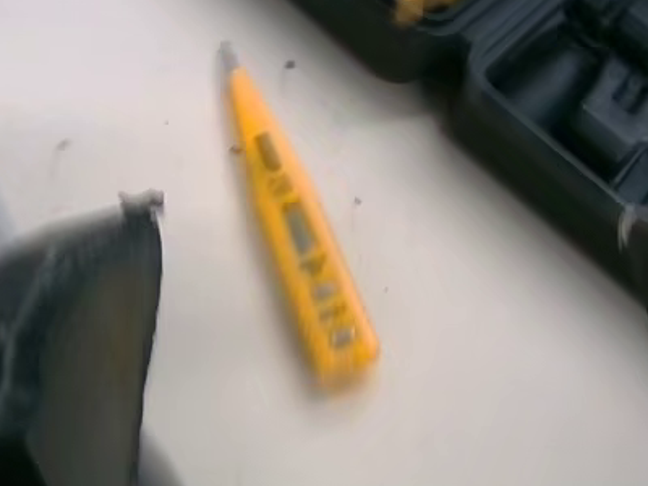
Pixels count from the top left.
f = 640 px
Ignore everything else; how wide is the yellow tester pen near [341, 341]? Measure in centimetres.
1.8 centimetres
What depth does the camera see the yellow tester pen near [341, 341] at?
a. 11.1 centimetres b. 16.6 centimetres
b
